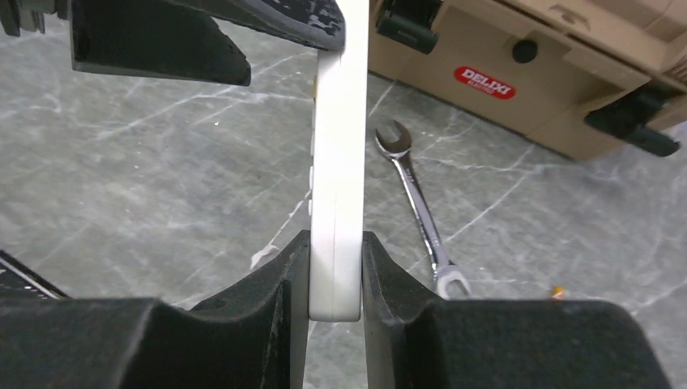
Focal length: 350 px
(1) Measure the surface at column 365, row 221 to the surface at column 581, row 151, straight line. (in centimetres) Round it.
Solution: 32
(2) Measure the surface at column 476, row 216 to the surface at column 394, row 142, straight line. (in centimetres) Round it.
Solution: 14
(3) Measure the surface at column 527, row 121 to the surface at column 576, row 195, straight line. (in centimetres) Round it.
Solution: 13
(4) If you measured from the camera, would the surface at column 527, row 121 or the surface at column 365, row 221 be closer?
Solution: surface at column 365, row 221
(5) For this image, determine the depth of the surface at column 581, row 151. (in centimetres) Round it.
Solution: 48
